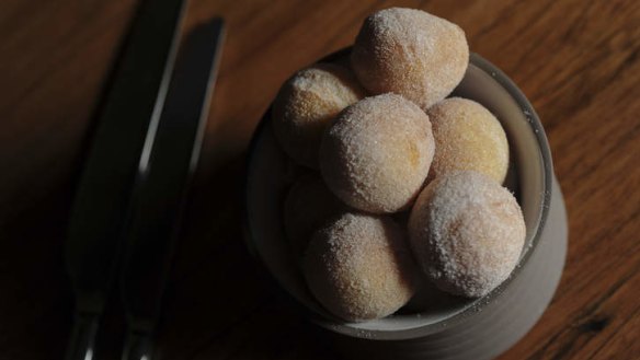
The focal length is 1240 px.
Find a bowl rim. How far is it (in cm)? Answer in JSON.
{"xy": [477, 302], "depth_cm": 41.2}
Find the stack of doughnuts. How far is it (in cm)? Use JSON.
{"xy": [395, 172], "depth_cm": 39.9}
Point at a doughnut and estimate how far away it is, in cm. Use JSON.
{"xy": [466, 233], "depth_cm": 39.5}
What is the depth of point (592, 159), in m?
0.501
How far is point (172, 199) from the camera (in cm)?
52.0
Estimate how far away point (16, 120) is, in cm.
56.8
